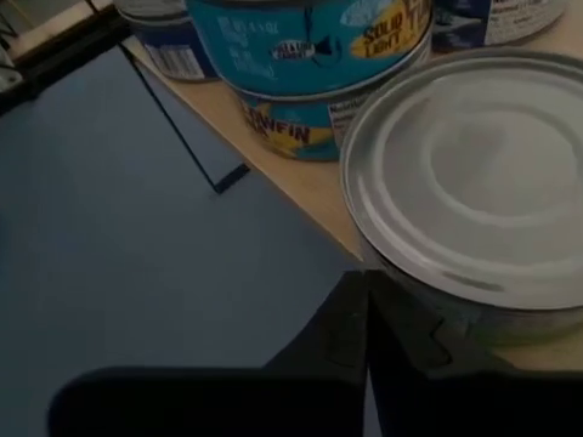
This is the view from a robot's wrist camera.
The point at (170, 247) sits 34 centimeters from the camera.
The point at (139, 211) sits 37 centimeters from the camera.
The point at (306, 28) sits 11 centimeters from the camera.
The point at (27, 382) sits 30 centimeters from the camera.
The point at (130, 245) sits 35 centimeters from the camera.
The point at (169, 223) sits 35 centimeters from the camera.
